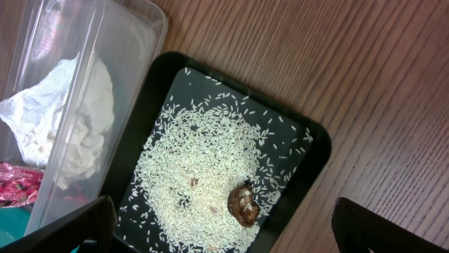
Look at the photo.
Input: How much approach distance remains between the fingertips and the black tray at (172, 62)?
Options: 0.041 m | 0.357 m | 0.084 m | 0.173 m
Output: 0.173 m
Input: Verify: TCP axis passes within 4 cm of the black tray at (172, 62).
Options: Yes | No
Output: No
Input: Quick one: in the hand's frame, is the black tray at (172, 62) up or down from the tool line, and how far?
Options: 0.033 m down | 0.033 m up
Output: 0.033 m up
